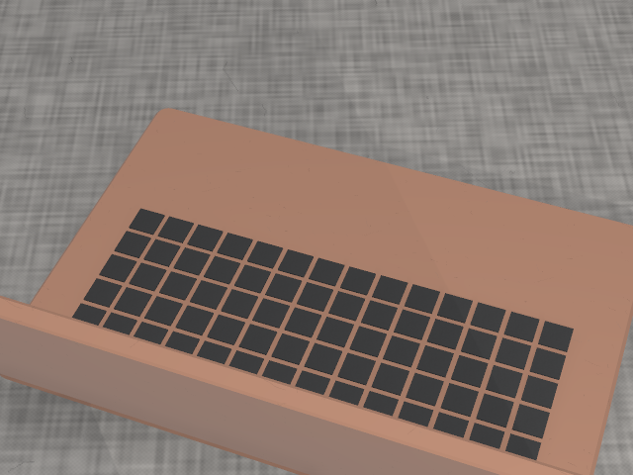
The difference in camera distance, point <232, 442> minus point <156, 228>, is -123 mm.
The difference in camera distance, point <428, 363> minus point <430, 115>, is -144 mm.
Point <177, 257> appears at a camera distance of 678 mm.
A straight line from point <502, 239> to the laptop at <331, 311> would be 113 mm long.
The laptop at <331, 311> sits 650 mm from the camera.
